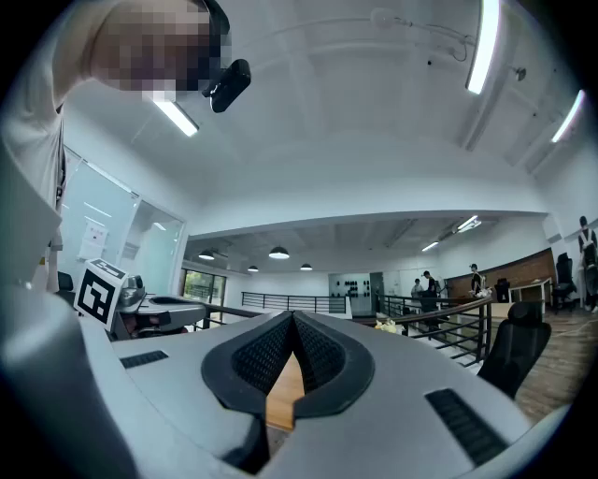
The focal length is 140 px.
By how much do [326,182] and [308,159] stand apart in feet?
2.121

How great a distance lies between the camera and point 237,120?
1.839m

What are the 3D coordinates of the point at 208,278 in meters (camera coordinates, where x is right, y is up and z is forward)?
(-4.505, -1.969, 6.554)

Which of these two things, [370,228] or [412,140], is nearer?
[412,140]

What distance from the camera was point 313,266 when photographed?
739.4cm

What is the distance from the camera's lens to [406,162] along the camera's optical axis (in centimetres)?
169.4

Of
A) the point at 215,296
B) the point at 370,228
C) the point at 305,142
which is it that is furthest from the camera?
the point at 215,296

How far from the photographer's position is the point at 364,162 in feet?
6.215

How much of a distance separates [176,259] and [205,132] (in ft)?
7.775

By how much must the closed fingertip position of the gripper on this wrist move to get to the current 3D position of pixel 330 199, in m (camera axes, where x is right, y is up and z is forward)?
(0.468, 0.597, 1.730)

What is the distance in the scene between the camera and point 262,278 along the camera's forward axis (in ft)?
26.173

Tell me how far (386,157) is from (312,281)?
6.558 metres

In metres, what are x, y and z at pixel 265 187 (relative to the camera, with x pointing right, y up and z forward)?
(-0.504, 0.881, 2.266)

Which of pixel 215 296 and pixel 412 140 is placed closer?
pixel 412 140

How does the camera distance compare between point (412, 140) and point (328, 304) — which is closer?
point (412, 140)

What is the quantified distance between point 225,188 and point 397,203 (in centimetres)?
297.1

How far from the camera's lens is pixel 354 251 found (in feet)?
23.331

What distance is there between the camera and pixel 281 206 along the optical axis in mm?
2027

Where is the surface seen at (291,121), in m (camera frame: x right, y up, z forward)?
(-0.080, 1.954, 1.928)

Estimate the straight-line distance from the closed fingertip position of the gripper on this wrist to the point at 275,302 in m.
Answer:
8.312

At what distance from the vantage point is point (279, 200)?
2.076 metres

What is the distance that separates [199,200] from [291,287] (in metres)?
6.206

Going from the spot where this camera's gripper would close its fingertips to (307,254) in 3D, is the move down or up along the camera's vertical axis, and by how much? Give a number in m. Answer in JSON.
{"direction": "down", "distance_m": 0.695}

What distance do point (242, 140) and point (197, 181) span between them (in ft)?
4.496

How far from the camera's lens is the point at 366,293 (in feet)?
22.991

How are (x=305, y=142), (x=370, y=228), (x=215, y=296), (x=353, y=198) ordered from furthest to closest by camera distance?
(x=215, y=296)
(x=370, y=228)
(x=305, y=142)
(x=353, y=198)

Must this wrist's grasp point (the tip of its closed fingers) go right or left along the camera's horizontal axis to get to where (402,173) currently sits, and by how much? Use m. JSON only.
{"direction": "right", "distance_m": 1.543}
